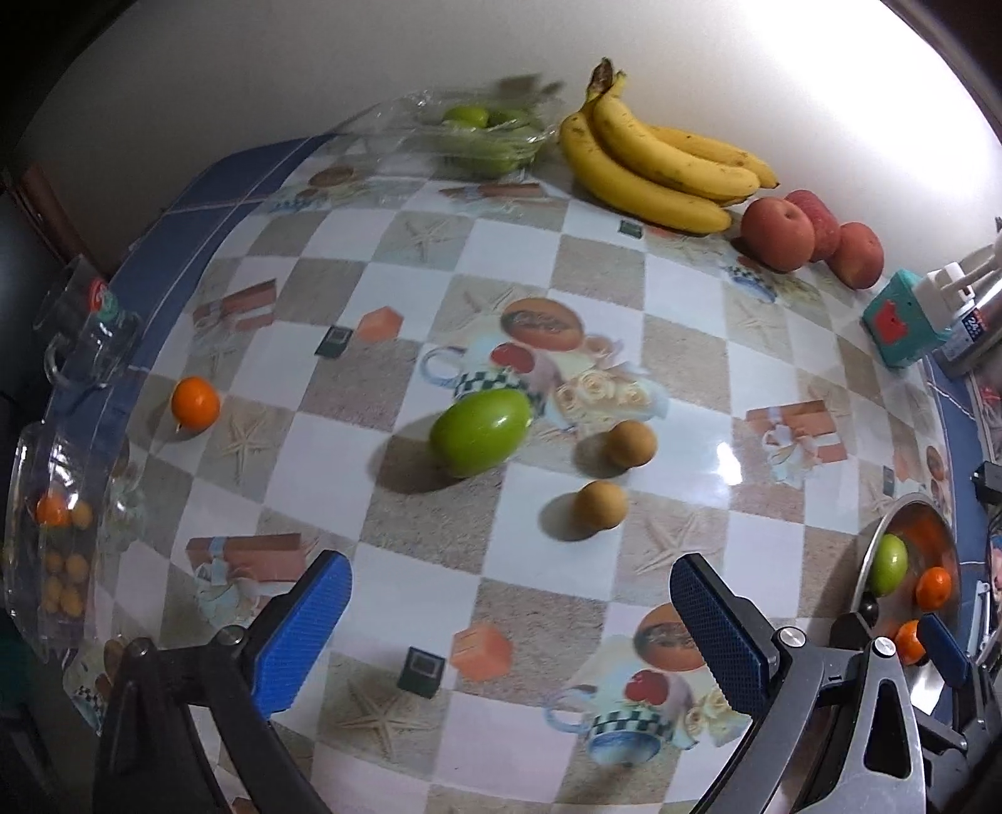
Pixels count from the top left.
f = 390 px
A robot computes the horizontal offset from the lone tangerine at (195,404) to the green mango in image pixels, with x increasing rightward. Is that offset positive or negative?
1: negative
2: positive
2
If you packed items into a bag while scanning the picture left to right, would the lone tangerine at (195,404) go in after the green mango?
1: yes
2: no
2
